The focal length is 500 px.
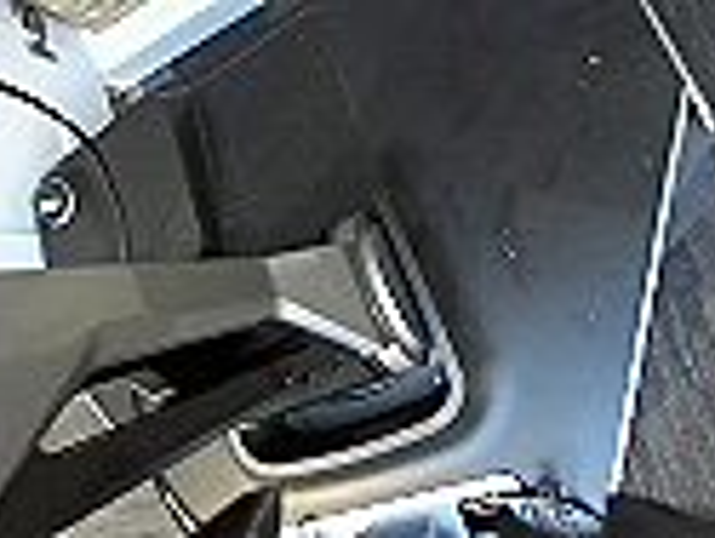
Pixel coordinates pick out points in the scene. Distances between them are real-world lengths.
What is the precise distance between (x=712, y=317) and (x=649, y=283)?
33.2cm

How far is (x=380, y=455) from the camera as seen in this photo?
0.411 metres

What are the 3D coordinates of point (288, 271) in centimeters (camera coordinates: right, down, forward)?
(-3.8, 0.2, 27.7)

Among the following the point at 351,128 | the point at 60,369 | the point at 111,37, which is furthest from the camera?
the point at 111,37

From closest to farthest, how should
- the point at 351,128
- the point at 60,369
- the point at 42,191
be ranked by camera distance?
the point at 60,369
the point at 351,128
the point at 42,191

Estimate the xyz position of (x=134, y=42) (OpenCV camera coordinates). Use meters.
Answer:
(-0.349, -0.353, 0.780)

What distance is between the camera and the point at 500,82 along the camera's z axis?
398mm

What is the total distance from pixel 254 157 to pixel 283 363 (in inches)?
12.47

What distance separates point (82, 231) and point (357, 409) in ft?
1.213

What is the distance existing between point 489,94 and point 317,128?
173 mm

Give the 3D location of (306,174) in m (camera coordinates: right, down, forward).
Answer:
(-0.050, -0.093, 0.491)

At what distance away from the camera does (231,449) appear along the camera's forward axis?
437 millimetres

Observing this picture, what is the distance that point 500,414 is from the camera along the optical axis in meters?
0.380

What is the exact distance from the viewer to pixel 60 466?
5.67 inches

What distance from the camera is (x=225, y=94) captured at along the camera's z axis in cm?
55.8

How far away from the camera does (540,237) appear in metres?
0.378

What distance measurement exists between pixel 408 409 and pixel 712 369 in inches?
16.26

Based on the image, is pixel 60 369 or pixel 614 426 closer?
pixel 60 369

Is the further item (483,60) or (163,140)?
(163,140)

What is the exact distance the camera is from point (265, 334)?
28.1cm

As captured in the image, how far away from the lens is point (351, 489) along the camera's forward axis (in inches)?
16.50

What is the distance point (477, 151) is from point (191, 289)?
0.274m

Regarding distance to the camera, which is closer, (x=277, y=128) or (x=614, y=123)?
(x=614, y=123)
